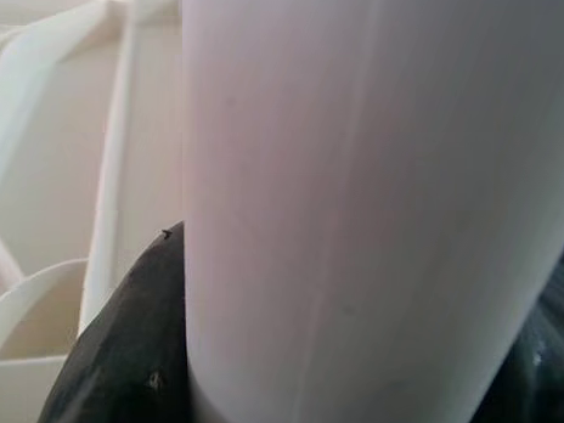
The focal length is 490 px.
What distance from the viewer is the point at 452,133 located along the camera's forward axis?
4.8 cm

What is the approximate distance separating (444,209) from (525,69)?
0.051 ft

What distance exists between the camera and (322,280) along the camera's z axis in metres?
0.06

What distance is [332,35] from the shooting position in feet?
0.15

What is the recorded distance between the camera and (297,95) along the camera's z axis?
50 millimetres

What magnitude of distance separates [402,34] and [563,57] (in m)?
0.01

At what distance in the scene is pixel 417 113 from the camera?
48 mm

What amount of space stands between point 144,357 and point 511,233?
44mm

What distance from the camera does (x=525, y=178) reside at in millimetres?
51

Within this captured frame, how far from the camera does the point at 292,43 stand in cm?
4.8

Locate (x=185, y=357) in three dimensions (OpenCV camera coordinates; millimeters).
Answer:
(-12, 18, 61)

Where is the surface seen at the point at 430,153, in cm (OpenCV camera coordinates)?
(1.5, -0.6, 4.9)

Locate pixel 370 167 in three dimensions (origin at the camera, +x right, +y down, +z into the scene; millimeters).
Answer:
(9, -5, 51)

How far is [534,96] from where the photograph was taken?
0.153 feet

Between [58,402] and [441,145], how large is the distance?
0.05 meters

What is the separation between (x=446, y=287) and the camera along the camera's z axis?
0.06 metres

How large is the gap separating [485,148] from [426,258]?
0.044 feet

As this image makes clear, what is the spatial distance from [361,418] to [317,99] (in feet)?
0.11
